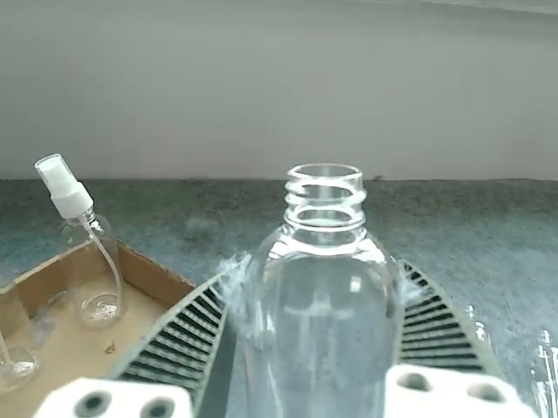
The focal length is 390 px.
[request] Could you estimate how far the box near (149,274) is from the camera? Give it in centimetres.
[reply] About 35.1 centimetres.
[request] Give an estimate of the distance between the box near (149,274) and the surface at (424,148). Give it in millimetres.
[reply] About 402 millimetres.
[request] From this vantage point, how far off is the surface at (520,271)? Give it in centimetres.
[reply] About 41.7 centimetres.
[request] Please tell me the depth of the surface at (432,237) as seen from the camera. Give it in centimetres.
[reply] About 45.6 centimetres.
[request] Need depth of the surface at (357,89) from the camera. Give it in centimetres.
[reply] About 49.1 centimetres.
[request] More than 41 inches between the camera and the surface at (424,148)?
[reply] No.
